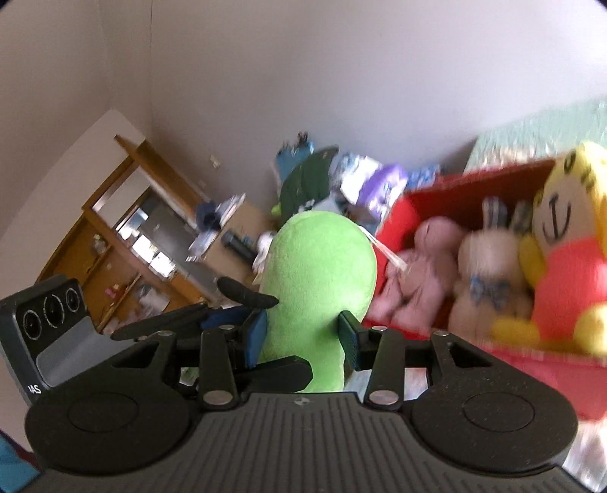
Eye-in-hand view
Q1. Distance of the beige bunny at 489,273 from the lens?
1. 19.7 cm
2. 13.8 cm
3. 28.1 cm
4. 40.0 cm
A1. 1

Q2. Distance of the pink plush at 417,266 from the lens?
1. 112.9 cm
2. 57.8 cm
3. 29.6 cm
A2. 3

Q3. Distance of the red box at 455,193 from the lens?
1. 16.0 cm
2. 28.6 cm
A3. 2

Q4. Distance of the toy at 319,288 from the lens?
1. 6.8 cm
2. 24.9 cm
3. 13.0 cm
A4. 3

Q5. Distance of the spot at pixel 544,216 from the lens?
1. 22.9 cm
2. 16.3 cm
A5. 2

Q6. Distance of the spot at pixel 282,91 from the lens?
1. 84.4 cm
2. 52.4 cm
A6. 1

